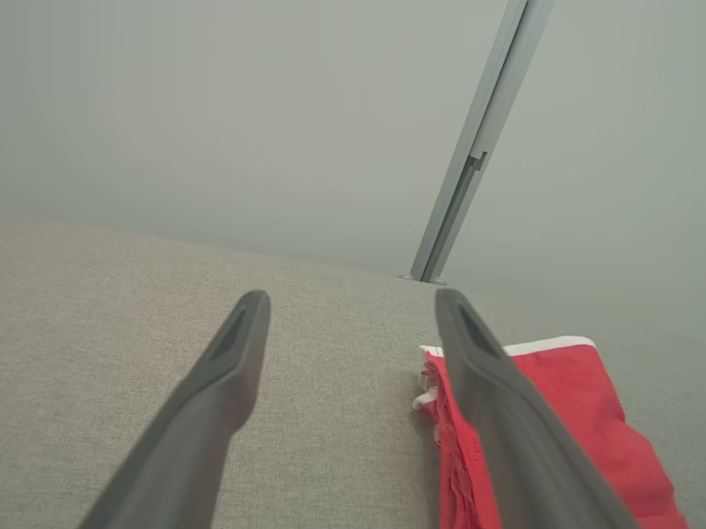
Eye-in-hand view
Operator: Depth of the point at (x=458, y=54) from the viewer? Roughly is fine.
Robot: Somewhere near 0.65 meters.
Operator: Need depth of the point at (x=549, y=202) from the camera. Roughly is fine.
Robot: That's 0.80 meters.
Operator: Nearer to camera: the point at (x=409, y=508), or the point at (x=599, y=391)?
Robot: The point at (x=409, y=508) sits closer.
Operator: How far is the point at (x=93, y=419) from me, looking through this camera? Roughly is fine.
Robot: Roughly 0.22 meters.
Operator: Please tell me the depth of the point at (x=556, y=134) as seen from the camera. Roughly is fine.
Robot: 0.74 meters or so.
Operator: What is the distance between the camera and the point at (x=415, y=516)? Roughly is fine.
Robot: Somewhere near 0.22 meters.
